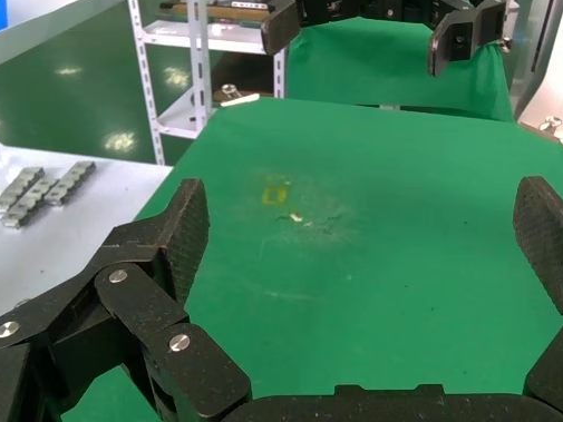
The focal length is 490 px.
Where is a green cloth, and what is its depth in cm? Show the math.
Pixel: (355, 57)
Edges: (289, 54), (504, 77)
Span in pixels = √((504 - 289)² + (77 - 54)²) = 216 px
True span ≈ 54.8 cm
Depth = focal length · true span / span in pixels = 490 · 54.8 / 216 = 124.3 cm
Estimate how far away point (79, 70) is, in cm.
263.9
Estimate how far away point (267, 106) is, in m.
0.828
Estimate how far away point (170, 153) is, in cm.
193.5
